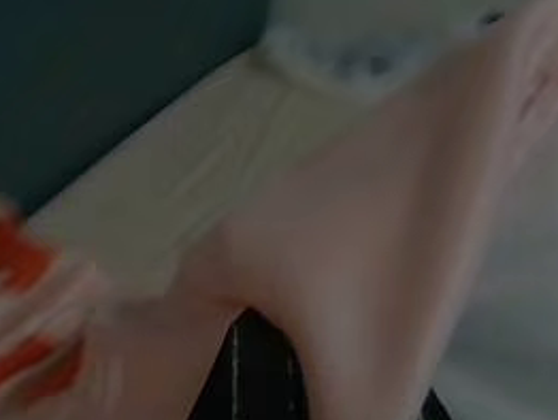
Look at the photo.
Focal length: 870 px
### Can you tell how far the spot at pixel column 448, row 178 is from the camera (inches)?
about 3.9 inches

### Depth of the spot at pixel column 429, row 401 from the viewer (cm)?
about 7.9 centimeters

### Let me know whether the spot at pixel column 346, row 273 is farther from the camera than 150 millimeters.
no

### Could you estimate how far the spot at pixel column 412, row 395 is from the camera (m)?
about 0.077 meters

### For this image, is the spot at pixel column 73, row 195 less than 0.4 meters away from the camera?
no

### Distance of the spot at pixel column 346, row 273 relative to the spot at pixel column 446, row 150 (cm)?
about 2.2 centimeters

